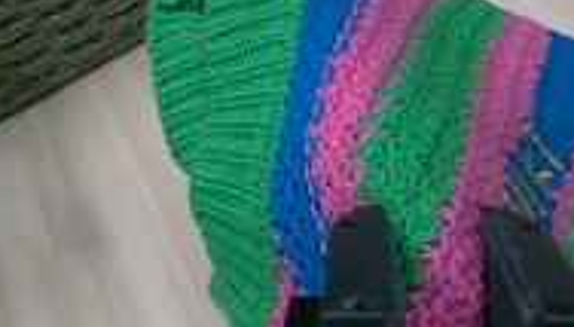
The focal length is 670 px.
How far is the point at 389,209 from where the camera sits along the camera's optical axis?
0.331 feet

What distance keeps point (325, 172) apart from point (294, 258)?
0.016 meters

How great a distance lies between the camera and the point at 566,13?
30.7cm

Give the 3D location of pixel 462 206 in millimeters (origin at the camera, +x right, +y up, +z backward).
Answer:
(27, -7, -99)

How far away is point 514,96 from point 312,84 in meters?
0.040

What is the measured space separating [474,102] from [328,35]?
34 mm

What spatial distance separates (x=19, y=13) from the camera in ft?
1.160

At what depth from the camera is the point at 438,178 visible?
103 millimetres

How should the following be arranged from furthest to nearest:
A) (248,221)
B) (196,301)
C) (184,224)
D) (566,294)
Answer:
(184,224) > (196,301) > (248,221) > (566,294)

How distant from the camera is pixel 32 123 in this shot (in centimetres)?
38.1

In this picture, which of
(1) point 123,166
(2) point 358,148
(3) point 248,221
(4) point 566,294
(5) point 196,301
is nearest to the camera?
(4) point 566,294

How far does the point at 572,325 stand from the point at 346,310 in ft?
0.079

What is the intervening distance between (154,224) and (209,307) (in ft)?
0.178

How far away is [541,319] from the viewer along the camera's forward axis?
0.219ft

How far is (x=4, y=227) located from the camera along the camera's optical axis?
343 millimetres

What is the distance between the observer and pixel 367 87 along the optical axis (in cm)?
12.1

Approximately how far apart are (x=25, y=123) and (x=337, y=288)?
1.120 ft

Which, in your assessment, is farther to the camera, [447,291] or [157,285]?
[157,285]

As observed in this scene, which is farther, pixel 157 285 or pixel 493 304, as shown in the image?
pixel 157 285

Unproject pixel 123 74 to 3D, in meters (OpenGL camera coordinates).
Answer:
(-0.087, 0.048, -0.380)

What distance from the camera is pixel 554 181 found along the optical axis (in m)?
0.115

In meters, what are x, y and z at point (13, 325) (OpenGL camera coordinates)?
(-0.121, -0.073, -0.307)

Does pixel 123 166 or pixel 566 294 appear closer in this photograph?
pixel 566 294
